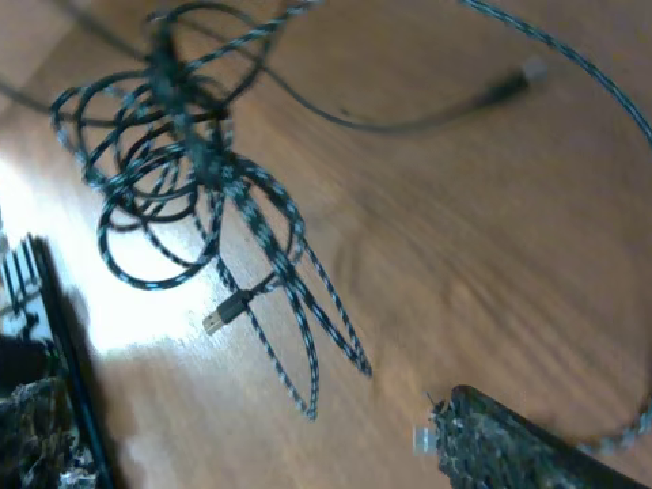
### What is the remaining forward travel for the fingers to reach the small plug at (215, 323)?
approximately 241 mm

### My fingers vs the small plug at (215, 323): how far apart, left to right?
40 mm left

